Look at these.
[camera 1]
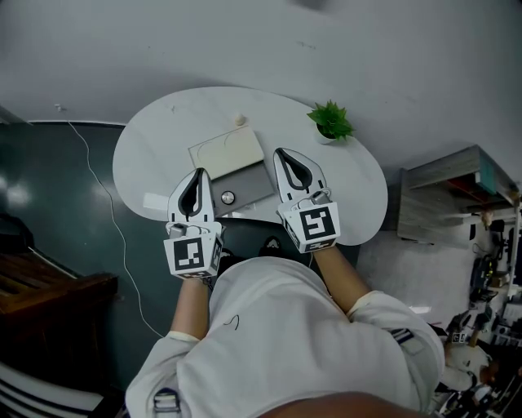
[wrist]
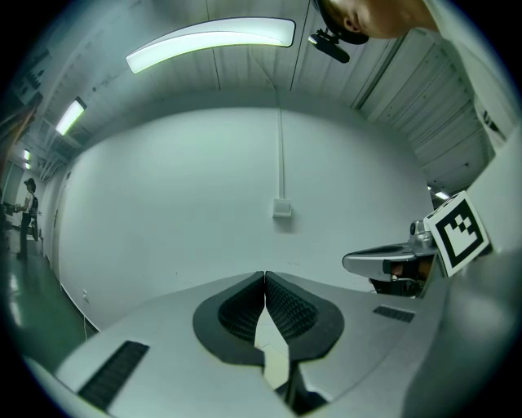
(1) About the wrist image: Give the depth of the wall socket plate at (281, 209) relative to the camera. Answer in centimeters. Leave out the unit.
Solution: 57.5
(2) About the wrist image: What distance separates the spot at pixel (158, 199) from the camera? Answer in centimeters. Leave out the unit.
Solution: 60.4
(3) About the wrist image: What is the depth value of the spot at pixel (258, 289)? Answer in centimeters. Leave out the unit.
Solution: 9.7
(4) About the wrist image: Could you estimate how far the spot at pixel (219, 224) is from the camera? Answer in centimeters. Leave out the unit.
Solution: 58.8
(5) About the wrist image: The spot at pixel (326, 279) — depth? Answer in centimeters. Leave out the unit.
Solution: 54.3
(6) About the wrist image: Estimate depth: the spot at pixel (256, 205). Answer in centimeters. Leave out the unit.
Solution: 61.7
